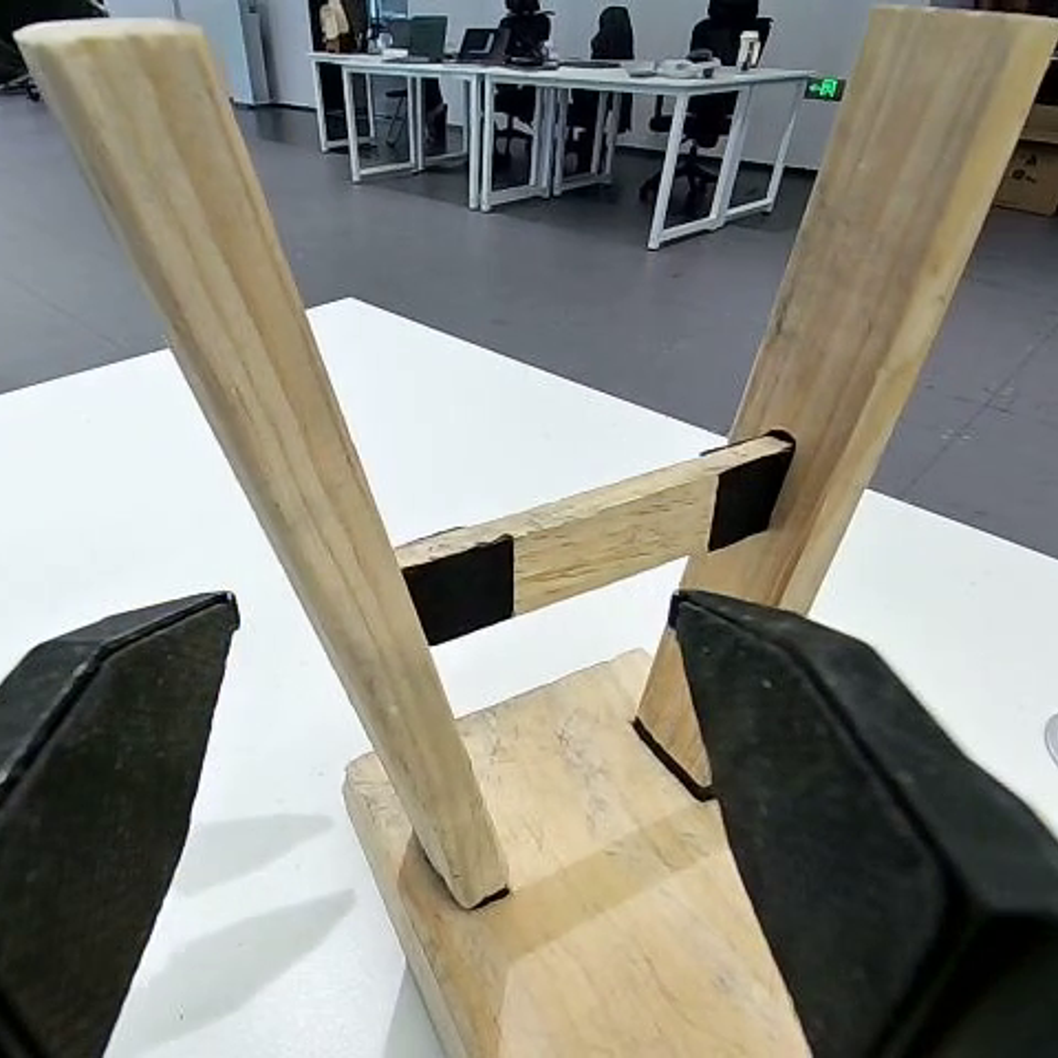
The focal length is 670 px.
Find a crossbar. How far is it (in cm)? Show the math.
Pixel: (589, 541)
Edge pixels: (593, 489), (623, 579)
Apparent span = sqrt((623 - 593)**2 + (579 - 489)**2) = 95 px
Actual span ~ 2.4 cm
Depth = focal length * actual span / apparent span = 670 * 2.4 / 95 = 16.9 cm
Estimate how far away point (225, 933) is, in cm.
22.5
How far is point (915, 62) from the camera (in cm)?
12.2
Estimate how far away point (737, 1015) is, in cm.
16.5
